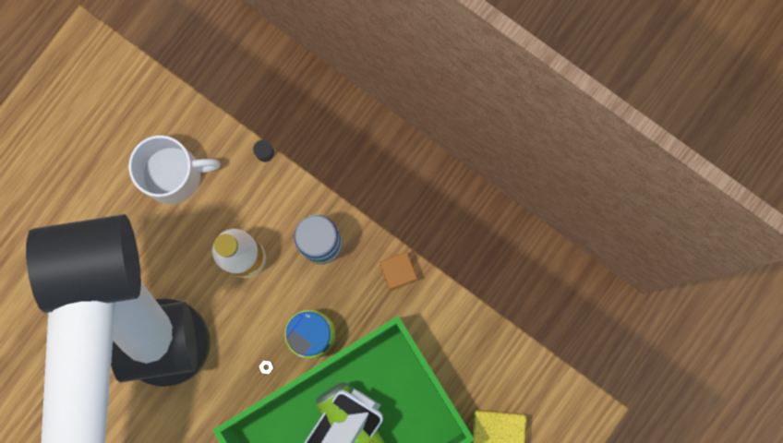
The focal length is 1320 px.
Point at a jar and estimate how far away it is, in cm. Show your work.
Position in the image: (309, 334)
Endpoints: (284, 334), (334, 334)
Size in pixels = 334 - 284 = 50 px
Real size ~ 7.0 cm
Depth = focal length * real size / size in pixels = 1320 * 7.0 / 50 = 184.8 cm
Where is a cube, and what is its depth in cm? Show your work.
Position in the image: (398, 270)
Endpoints: (392, 256), (403, 285)
Size in pixels = sqrt((403 - 392)**2 + (285 - 256)**2) = 31 px
Real size ~ 4.4 cm
Depth = focal length * real size / size in pixels = 1320 * 4.4 / 31 = 187.4 cm
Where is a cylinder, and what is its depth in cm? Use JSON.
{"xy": [263, 150], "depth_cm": 192.9}
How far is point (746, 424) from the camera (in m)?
2.673
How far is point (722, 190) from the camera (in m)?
1.611
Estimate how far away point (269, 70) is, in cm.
275.0
